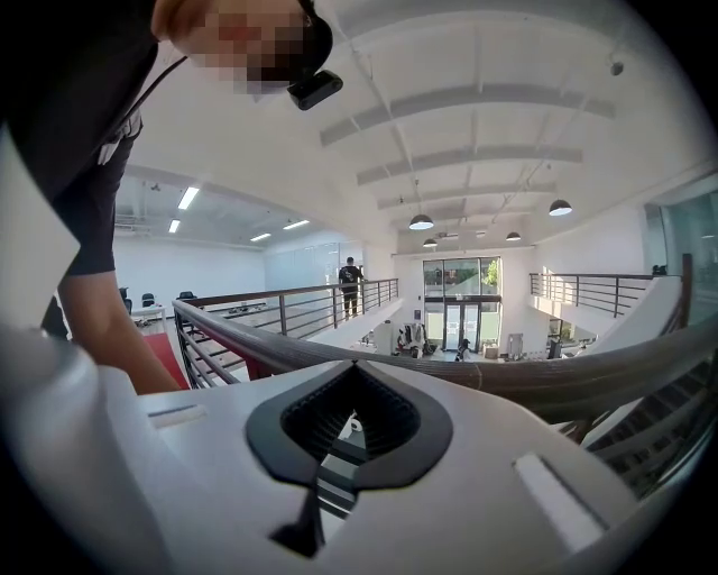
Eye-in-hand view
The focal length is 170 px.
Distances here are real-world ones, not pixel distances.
Input: Give me the direct distance from the spot at pixel x=414, y=221 to the spot at pixel x=303, y=173. Round it.
Output: I'd say 1.7m.
Input: Distance between the spot at pixel x=444, y=299 and the spot at pixel x=452, y=183 please
Round it.
Output: approx 3.8m
Input: Hey, which is nearer the camera, the spot at pixel x=303, y=173 or the spot at pixel x=323, y=222?
Output: That's the spot at pixel x=303, y=173.
Input: In this picture, how far from the camera is the spot at pixel x=414, y=221? Round it.
Output: It's roughly 2.5m from the lens.
Input: Distance of the spot at pixel x=323, y=222 relative to the spot at pixel x=387, y=162? Round it.
Output: It's about 1.7m.
Input: How far from the camera would you say the spot at pixel x=452, y=183 is? Round it.
Output: 3.0m.
Input: Order the spot at pixel x=444, y=299 and the spot at pixel x=387, y=162 by distance to the camera: which is closest?
Output: The spot at pixel x=387, y=162 is closer to the camera.
